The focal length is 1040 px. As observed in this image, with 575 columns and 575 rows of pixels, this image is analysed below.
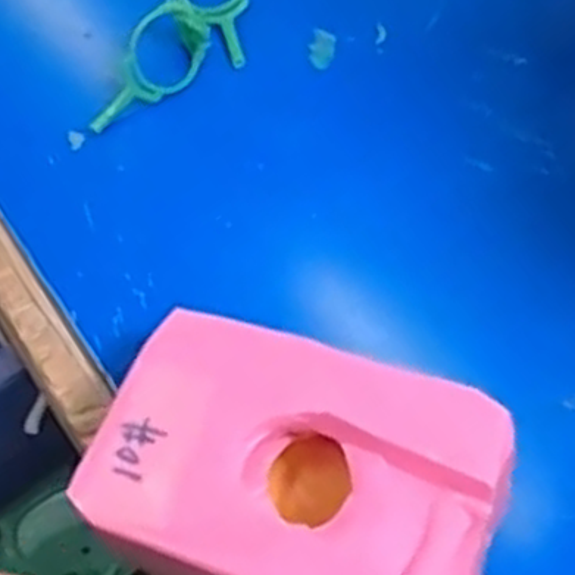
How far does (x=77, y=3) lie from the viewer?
0.928 ft

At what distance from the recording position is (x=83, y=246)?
244 mm

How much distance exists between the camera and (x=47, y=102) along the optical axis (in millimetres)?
265

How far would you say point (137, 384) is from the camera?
19.8 cm

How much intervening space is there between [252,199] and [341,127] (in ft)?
0.112

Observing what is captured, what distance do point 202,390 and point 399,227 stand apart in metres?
0.086

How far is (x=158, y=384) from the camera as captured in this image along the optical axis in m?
0.198

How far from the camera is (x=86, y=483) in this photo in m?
0.190

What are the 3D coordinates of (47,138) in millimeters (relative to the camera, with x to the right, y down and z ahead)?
(-61, -38, 259)

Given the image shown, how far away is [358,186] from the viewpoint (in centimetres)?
26.5

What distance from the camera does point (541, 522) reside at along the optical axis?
0.733 ft

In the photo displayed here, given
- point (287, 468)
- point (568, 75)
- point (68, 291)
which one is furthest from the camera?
point (568, 75)

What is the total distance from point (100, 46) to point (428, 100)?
9.0 cm

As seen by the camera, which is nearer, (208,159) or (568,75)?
(208,159)

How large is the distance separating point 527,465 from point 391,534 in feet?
0.200

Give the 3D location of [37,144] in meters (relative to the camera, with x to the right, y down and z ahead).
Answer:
(-0.063, -0.036, 0.258)

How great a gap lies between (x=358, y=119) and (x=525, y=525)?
111 millimetres

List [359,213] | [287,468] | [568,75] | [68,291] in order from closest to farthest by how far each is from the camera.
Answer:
1. [287,468]
2. [68,291]
3. [359,213]
4. [568,75]

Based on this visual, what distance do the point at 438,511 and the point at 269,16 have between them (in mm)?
156

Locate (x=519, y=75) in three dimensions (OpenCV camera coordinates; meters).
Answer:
(0.064, -0.058, 0.288)

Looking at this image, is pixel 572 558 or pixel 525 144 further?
pixel 525 144

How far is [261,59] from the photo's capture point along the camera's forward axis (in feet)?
0.910
